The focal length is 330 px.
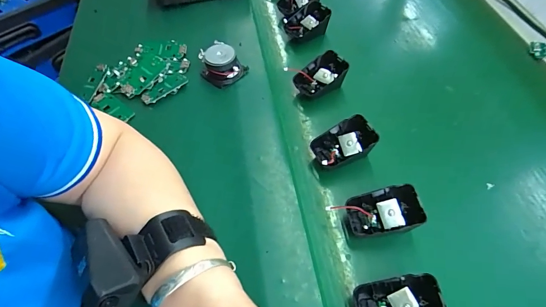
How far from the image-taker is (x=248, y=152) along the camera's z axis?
0.385 meters

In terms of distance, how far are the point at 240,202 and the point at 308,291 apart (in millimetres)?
111

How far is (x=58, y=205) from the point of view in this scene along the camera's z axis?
292 mm

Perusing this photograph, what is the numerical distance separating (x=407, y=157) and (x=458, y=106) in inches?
4.17

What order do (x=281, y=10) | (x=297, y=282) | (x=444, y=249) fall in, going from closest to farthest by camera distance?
(x=297, y=282), (x=444, y=249), (x=281, y=10)

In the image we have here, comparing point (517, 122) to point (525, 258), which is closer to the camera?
point (525, 258)

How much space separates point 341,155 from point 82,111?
0.261 meters

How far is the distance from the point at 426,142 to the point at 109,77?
462mm

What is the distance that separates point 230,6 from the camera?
0.566 m

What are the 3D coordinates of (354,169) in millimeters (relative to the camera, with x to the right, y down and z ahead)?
(95, 19, 382)

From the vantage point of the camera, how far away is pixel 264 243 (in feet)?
1.060

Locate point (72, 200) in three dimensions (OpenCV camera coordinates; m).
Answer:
(-0.174, 0.041, 0.285)

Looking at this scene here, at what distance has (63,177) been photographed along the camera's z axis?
0.841 feet

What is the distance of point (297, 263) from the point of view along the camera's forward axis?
1.021ft

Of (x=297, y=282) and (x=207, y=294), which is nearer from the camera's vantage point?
(x=207, y=294)

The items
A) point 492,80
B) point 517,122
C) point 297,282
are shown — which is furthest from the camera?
point 492,80

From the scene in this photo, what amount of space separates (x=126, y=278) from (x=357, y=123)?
0.913ft

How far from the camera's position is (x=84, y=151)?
0.865ft

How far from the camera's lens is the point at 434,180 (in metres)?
0.439

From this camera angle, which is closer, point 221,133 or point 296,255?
point 296,255

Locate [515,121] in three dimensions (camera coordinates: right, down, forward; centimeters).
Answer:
(30.8, -4.0, 41.7)

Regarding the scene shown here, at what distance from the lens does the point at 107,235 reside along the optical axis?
0.780 ft

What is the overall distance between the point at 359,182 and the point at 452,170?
5.65 inches
